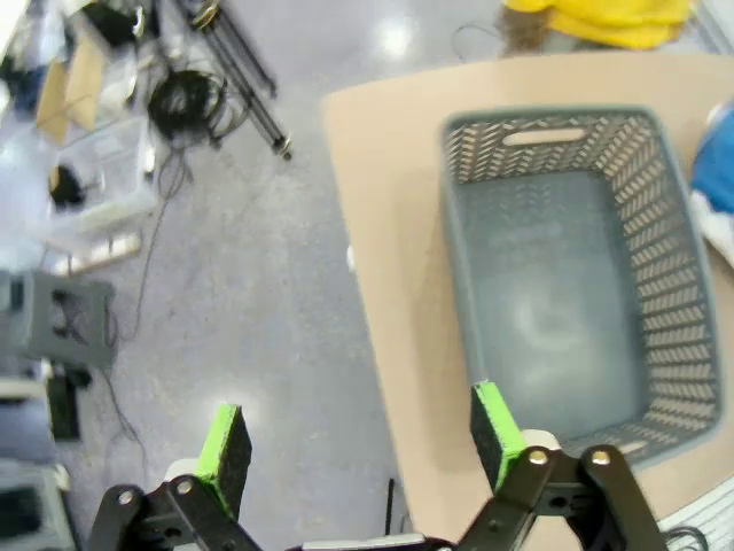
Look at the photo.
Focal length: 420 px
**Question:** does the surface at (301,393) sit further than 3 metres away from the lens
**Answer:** No

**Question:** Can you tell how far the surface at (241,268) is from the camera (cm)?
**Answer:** 137.4 centimetres

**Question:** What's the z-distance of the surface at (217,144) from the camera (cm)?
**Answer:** 144.1 centimetres

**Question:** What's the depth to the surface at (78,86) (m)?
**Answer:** 1.265 metres

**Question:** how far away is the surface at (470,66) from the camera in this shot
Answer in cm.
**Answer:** 46.1 centimetres

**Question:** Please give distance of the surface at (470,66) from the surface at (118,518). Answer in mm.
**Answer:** 537 millimetres

